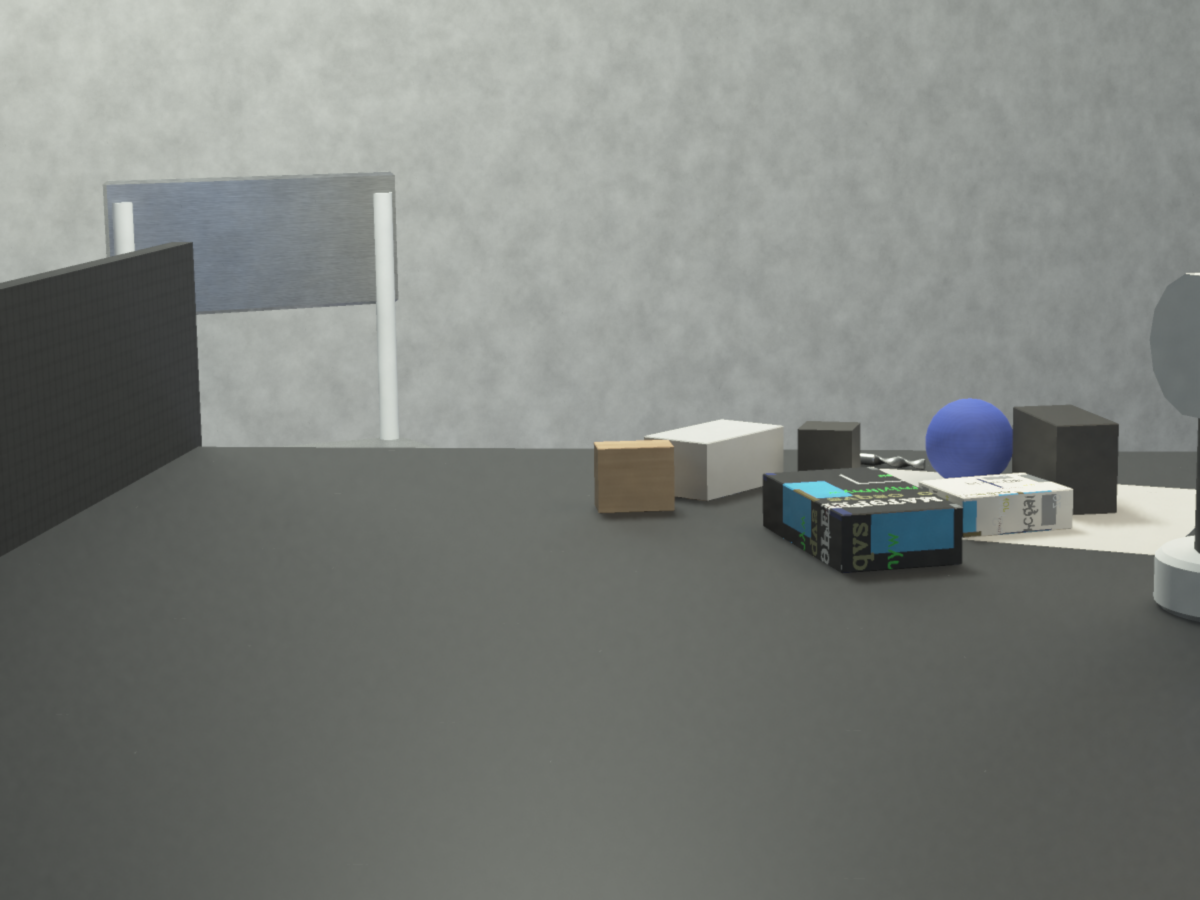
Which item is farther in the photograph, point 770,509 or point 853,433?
point 853,433

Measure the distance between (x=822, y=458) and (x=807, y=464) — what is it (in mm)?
13

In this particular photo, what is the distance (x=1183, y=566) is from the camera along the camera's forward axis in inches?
51.34

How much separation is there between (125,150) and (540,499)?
2364mm

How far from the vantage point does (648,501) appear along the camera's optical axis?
165.8cm

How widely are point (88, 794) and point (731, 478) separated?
796mm

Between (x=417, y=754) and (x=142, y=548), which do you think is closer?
(x=417, y=754)

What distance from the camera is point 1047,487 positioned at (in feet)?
5.162

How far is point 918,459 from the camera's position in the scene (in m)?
1.871

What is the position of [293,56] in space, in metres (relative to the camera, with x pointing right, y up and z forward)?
(-0.560, 0.719, 3.979)

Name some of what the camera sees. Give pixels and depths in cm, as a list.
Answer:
- box [1069,453]: 161.2 cm
- ball [969,440]: 170.3 cm

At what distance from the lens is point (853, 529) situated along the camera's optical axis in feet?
4.717

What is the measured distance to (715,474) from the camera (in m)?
1.702

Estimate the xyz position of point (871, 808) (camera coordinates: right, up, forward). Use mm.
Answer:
(122, -161, 978)

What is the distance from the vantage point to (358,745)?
108.2 centimetres

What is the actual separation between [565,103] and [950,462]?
2634 mm

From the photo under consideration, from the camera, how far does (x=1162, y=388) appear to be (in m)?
1.323
